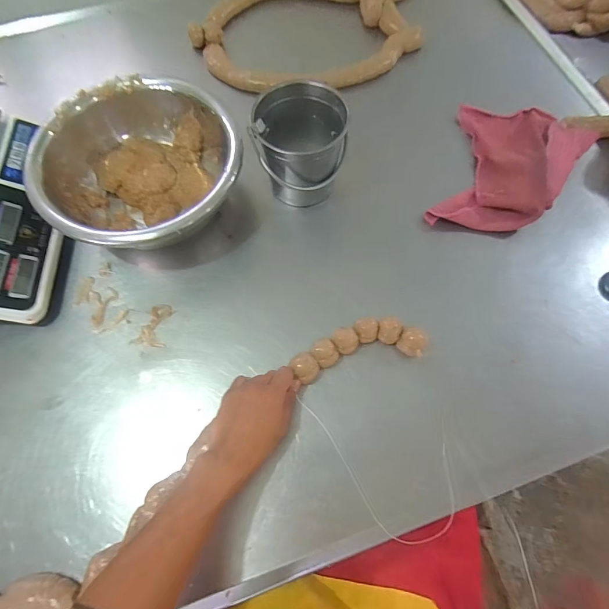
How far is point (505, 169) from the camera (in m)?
0.590
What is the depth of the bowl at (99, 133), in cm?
57.4
